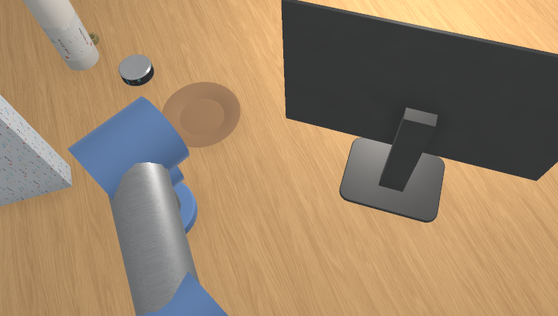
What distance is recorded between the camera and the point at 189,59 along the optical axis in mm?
1201

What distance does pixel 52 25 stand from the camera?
105.2 centimetres

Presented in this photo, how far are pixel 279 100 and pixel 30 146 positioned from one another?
1.843 ft

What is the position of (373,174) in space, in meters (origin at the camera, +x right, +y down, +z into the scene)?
(0.216, 0.037, 1.005)

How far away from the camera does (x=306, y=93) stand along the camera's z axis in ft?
2.713

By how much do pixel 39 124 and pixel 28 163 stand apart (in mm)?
244

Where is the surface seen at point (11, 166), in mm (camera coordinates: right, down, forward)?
(-539, 17, 903)

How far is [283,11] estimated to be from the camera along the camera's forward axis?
667 mm

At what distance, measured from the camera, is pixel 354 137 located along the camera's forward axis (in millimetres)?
1065

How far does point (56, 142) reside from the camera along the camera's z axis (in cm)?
108.9

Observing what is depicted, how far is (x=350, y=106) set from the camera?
32.15 inches

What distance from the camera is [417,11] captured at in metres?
1.260

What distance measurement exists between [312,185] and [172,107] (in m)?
0.407

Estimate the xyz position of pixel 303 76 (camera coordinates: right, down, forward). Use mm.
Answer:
(44, -146, 784)

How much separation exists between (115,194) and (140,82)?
0.642 metres

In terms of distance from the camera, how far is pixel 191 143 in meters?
1.056

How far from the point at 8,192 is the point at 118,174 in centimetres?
56.0
